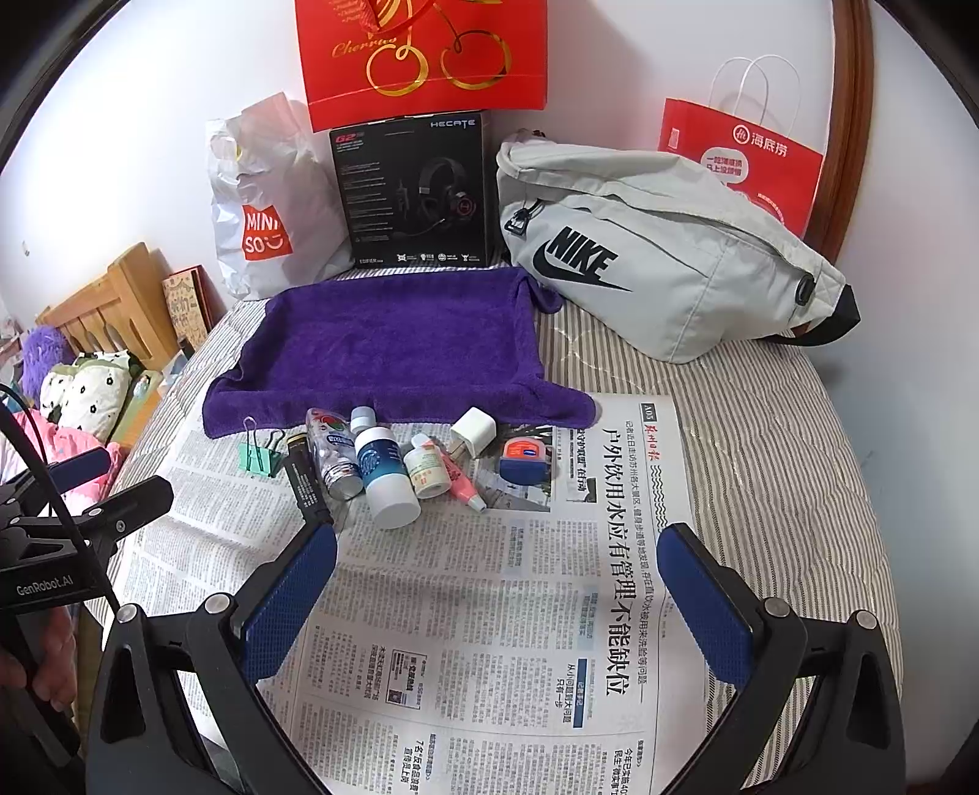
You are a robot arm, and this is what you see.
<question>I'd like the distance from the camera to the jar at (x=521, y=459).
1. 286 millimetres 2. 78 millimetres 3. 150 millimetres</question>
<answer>1</answer>
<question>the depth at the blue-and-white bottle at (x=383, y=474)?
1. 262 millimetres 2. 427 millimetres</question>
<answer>1</answer>
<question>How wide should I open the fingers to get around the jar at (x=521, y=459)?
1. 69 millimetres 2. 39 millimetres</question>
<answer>2</answer>
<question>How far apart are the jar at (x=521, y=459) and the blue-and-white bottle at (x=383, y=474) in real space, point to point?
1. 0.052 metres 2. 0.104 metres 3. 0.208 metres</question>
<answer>2</answer>
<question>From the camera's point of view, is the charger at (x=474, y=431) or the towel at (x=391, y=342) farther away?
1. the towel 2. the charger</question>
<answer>1</answer>
